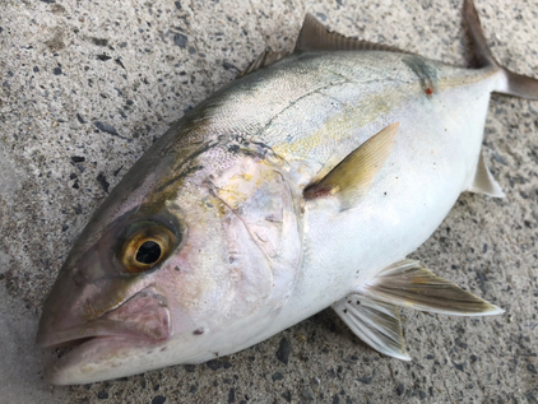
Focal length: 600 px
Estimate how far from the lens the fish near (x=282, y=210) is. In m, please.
Around 0.290 metres

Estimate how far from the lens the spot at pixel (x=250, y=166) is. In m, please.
Around 0.292 metres

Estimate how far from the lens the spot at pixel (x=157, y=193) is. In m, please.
Around 0.277 metres

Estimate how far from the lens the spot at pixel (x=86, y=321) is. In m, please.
Around 0.254 metres

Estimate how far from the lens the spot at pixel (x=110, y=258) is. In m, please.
Around 0.262 metres

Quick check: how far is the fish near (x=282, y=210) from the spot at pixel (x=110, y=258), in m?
Around 0.082 metres

